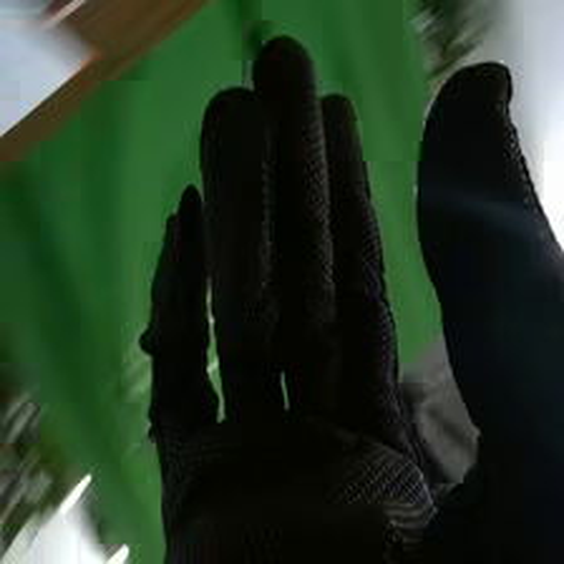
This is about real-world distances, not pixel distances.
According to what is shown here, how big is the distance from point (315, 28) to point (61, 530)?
317.9cm

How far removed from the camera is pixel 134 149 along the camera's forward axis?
1.185m

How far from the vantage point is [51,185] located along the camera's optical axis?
1125 mm

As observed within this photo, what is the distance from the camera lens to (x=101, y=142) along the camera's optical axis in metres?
1.155

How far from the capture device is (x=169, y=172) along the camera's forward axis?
4.015 feet

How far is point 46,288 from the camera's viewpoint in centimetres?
114.3

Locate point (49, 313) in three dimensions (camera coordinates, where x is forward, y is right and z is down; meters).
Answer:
(1.150, -0.962, 0.077)

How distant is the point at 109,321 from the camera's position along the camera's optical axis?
1208 millimetres

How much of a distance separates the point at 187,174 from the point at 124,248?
0.317m

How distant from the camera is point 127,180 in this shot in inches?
46.79

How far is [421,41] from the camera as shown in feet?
4.089

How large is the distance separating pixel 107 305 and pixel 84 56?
107.4 centimetres

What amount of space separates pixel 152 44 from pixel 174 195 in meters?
0.922

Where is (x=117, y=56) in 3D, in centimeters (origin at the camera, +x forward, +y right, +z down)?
(33.5, -19.9, -14.9)

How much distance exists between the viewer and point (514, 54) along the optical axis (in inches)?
77.61

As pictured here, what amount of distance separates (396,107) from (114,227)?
1.257 m

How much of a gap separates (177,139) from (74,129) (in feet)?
1.286

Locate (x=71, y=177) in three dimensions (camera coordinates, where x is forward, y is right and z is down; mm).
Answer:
(1140, -861, -233)
